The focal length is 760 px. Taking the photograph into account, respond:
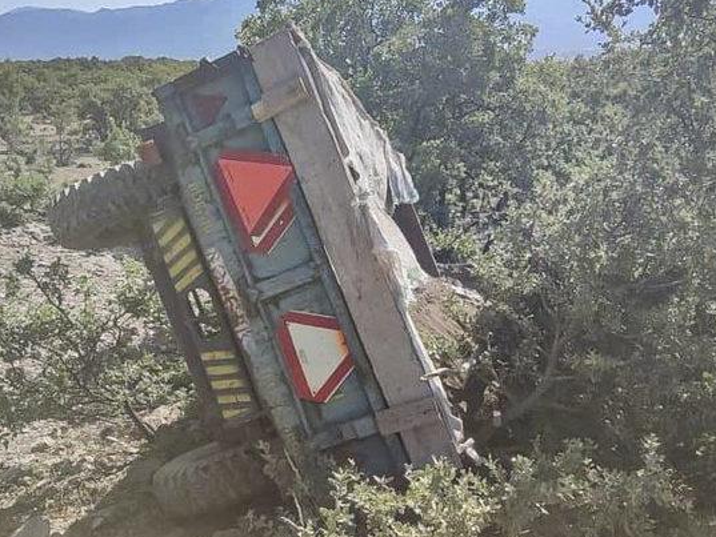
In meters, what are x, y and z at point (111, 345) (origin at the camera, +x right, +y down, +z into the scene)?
(-2.15, 0.67, 6.59)

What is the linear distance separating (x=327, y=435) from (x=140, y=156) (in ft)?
6.36

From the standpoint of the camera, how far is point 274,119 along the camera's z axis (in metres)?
4.24

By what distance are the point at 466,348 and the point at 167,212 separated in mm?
2033

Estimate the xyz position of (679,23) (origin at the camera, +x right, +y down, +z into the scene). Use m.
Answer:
(1.97, -1.50, 4.75)

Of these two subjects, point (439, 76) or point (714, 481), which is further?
point (439, 76)

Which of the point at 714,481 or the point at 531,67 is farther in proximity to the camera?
the point at 531,67

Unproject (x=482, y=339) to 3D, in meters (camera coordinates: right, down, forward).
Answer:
(0.77, 0.44, 4.78)

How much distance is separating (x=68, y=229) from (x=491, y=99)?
748 centimetres

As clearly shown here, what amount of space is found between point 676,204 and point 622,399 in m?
1.22

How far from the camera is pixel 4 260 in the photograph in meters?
13.9

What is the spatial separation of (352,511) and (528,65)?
9088 millimetres

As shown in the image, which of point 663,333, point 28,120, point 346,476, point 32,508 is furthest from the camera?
point 28,120

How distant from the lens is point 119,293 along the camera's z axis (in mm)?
6382

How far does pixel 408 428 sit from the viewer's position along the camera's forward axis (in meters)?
4.28

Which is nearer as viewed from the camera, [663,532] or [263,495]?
[663,532]

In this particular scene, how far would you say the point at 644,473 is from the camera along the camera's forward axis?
3588 millimetres

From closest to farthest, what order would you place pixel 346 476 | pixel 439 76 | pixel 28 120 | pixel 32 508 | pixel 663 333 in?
pixel 346 476 < pixel 663 333 < pixel 32 508 < pixel 439 76 < pixel 28 120

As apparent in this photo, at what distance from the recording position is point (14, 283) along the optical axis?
6159 mm

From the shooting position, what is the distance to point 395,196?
600cm

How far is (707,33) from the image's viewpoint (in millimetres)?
4704

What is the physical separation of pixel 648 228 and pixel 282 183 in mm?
2185

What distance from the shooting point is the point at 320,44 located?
38.2 feet
